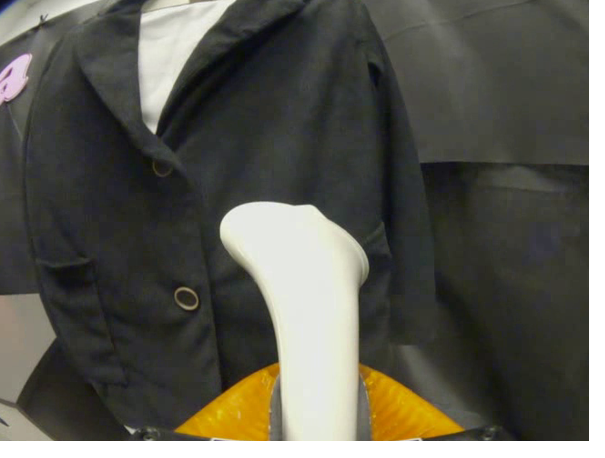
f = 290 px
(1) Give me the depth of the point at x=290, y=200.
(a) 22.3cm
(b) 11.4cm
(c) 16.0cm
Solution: a
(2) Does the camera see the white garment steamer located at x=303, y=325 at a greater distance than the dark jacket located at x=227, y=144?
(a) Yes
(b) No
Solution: b
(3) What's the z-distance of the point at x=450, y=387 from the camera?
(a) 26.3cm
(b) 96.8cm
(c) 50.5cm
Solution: c
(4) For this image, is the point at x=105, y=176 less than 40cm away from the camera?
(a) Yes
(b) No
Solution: a
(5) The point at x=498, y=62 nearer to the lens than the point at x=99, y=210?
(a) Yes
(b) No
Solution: b
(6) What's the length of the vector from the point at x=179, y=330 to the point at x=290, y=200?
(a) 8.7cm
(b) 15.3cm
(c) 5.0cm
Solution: b
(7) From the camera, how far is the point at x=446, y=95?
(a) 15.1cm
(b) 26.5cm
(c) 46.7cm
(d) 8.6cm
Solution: c
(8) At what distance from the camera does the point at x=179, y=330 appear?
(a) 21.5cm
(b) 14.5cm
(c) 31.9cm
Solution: a
